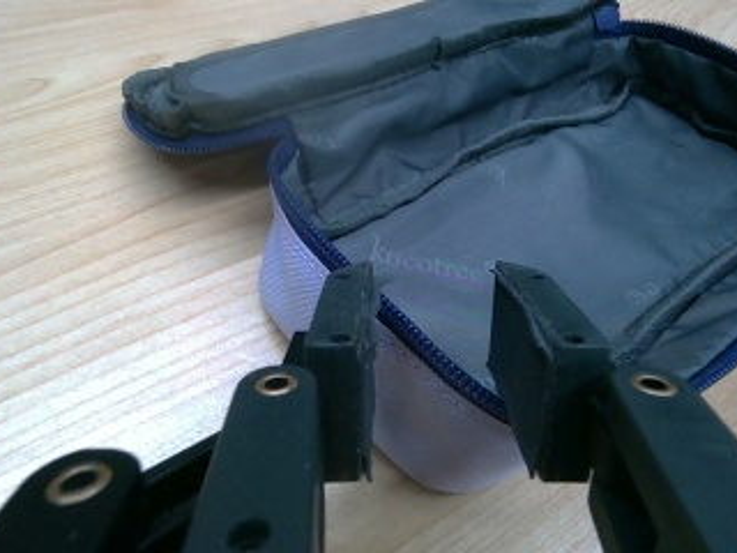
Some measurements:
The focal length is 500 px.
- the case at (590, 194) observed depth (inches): 7.3
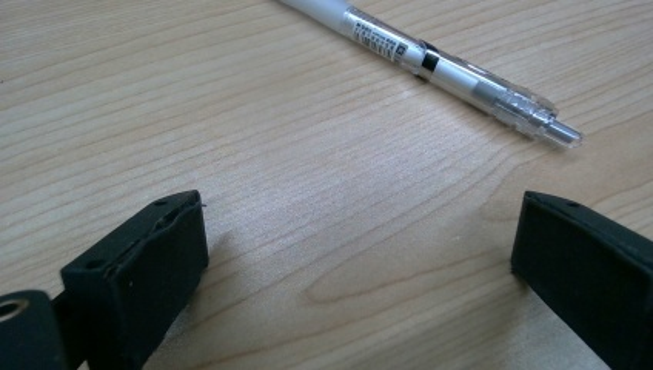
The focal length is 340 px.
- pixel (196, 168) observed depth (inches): 4.4
